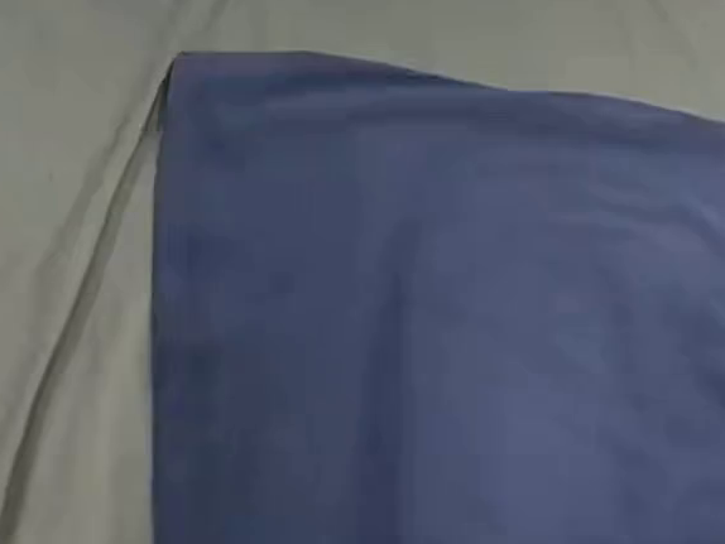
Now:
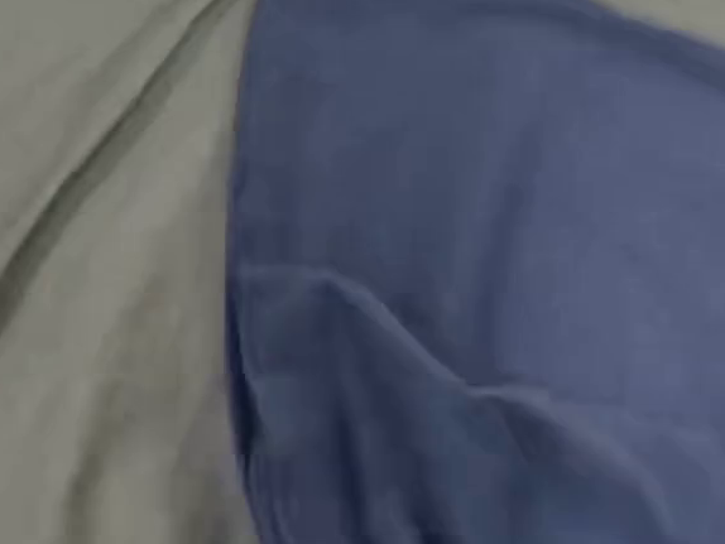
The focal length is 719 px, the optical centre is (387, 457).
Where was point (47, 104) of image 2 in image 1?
[5, 308]
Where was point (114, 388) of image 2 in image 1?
out of view
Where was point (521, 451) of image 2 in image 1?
[426, 533]
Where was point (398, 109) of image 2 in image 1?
[291, 250]
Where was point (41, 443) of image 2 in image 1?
out of view
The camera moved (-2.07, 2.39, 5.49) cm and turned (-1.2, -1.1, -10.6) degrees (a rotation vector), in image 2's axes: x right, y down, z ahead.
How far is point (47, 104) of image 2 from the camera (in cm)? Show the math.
Same point in image 1: (5, 308)
Lens distortion: too large to triangulate
Depth ≈ 19.3 cm
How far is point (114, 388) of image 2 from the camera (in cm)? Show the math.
Same point in image 1: out of view, so can't triangulate
Depth ≈ 16.3 cm
